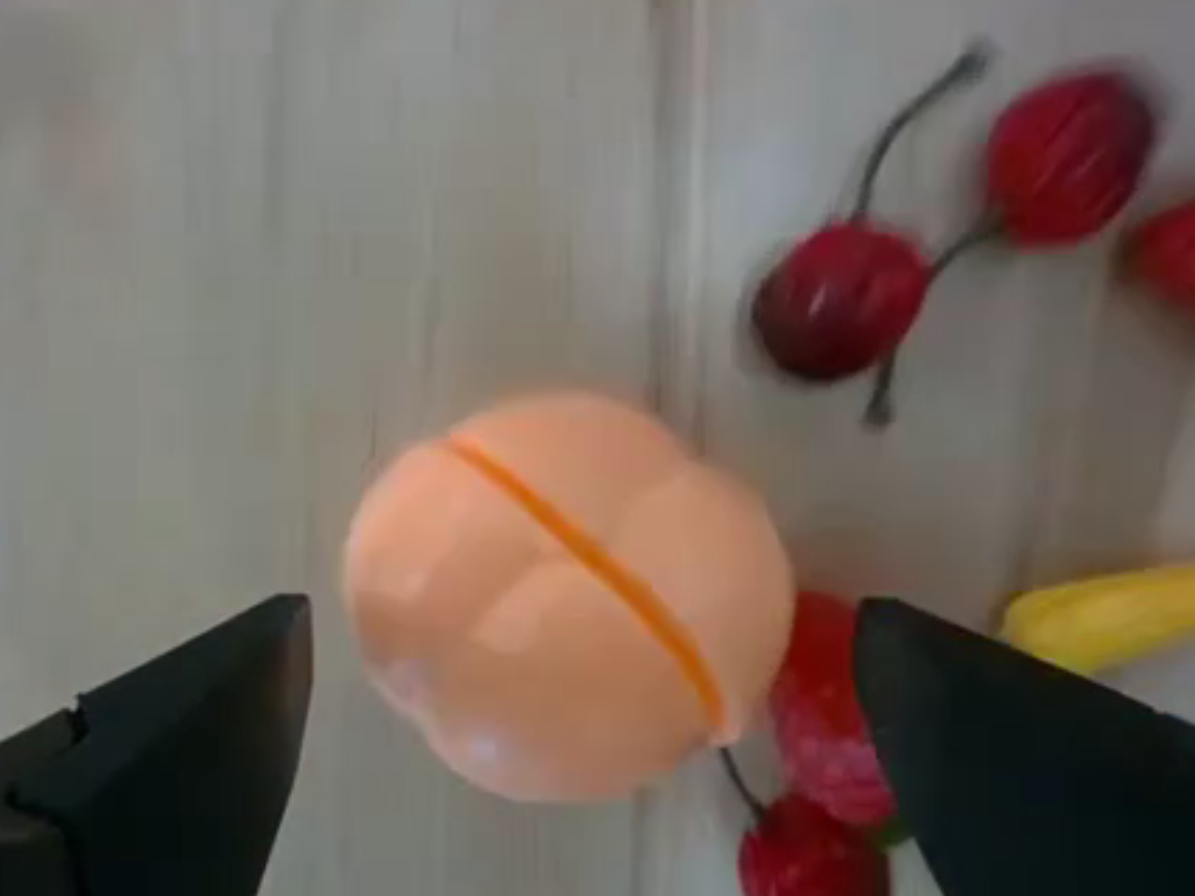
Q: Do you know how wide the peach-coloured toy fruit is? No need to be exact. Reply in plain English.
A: The width of the peach-coloured toy fruit is 53 millimetres.
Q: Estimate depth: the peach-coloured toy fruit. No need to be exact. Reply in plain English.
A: The camera's distance to the peach-coloured toy fruit comes out to 100 millimetres.
